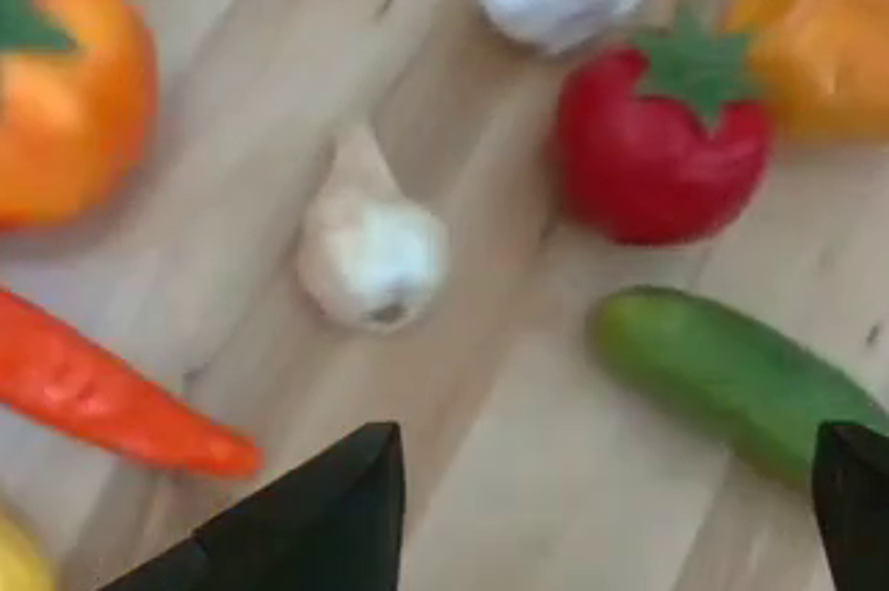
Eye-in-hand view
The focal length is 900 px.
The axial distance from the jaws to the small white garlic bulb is 14.1 centimetres.
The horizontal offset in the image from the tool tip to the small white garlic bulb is 5.3 centimetres to the left.
